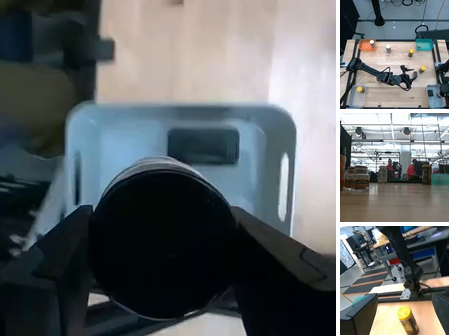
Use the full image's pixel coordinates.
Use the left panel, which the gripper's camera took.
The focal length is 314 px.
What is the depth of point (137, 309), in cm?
8.9
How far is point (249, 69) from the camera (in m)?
0.324
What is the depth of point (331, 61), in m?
0.307
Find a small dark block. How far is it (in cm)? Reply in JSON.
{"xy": [202, 142], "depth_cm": 25.6}
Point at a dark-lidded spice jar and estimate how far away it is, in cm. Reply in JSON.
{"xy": [159, 229], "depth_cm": 8.8}
